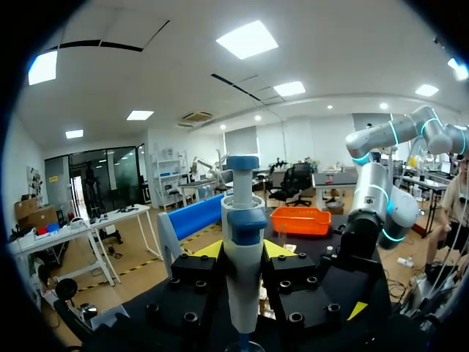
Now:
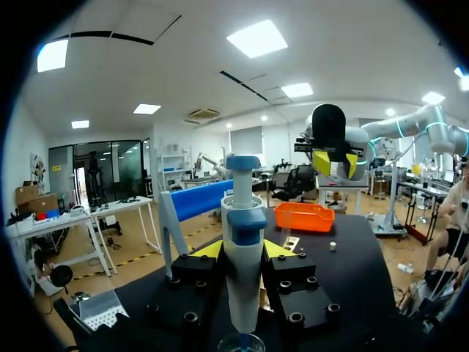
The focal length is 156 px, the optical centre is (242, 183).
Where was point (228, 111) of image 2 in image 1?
[221, 112]
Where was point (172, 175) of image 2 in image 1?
[169, 180]
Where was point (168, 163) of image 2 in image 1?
[164, 168]
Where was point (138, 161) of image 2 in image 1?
[134, 167]
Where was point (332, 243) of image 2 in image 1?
[329, 248]
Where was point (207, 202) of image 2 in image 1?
[205, 216]
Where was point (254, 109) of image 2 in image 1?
[247, 110]
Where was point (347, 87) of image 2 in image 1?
[340, 83]
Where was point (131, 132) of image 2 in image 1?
[126, 139]
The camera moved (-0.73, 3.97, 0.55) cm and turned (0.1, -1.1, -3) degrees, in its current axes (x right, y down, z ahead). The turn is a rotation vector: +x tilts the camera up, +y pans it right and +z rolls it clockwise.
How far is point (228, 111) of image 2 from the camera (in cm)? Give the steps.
Same point in image 1: (221, 112)
Lens distortion: too large to triangulate
Depth ≈ 419.3 cm
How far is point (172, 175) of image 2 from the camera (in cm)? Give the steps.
Same point in image 1: (169, 180)
Lens distortion: too large to triangulate
Depth ≈ 462.3 cm
